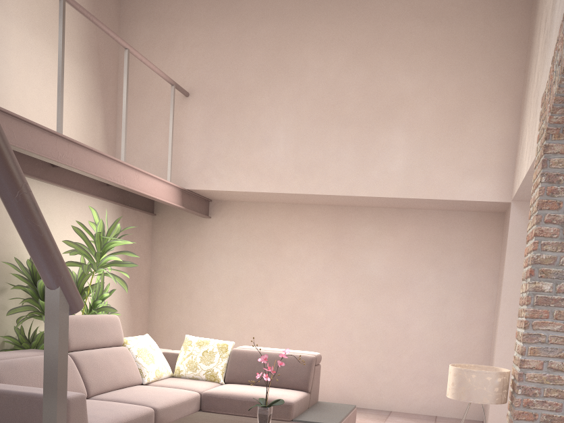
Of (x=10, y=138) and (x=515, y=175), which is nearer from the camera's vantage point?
(x=10, y=138)

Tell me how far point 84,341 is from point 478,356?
159 inches

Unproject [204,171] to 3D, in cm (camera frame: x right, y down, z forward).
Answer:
(-80, -39, 675)

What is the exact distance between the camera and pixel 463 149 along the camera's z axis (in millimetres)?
6054

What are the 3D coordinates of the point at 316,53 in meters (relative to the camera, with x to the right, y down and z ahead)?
(0.35, -1.50, 6.59)

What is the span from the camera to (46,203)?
18.8ft

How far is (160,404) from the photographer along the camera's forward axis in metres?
4.22

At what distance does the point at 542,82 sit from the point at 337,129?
7.90ft

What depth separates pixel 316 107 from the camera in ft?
21.4

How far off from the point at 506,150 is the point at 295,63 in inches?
88.7

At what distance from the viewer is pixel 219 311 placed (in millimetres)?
7211

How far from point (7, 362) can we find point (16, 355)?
26cm

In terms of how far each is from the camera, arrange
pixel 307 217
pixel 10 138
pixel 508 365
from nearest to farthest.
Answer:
pixel 10 138, pixel 508 365, pixel 307 217

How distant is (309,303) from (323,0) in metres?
3.02

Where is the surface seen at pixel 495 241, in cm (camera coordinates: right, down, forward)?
(226, 29, 649)

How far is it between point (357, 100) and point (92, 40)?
264 cm

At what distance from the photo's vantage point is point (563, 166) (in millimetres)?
3589

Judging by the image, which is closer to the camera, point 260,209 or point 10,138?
point 10,138

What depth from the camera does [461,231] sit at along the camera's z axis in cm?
660

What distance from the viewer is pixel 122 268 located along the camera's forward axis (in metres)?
6.91

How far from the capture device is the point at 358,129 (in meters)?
6.36

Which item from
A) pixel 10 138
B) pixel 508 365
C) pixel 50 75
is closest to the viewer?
pixel 10 138

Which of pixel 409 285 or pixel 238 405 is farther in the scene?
pixel 409 285
